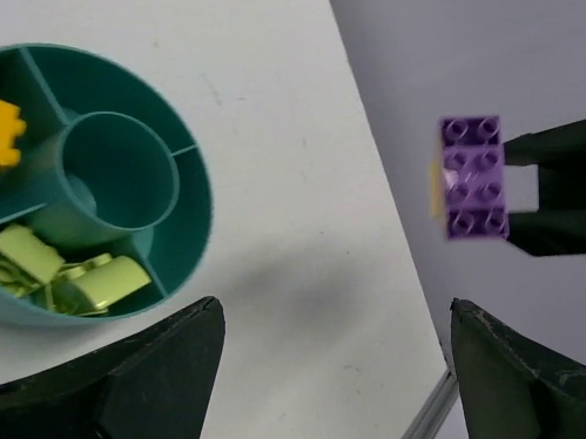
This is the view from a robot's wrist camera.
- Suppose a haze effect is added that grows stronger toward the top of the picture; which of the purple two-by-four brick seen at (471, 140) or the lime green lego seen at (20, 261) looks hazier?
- the purple two-by-four brick
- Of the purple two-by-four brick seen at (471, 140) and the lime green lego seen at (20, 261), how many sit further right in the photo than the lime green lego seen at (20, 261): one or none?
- one
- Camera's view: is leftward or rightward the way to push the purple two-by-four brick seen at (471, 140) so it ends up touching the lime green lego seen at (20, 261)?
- leftward
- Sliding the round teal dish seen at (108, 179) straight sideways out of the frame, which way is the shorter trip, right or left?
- left
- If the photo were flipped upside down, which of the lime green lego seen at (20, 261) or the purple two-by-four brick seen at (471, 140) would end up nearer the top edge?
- the lime green lego
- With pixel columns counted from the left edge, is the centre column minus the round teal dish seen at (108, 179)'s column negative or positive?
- positive
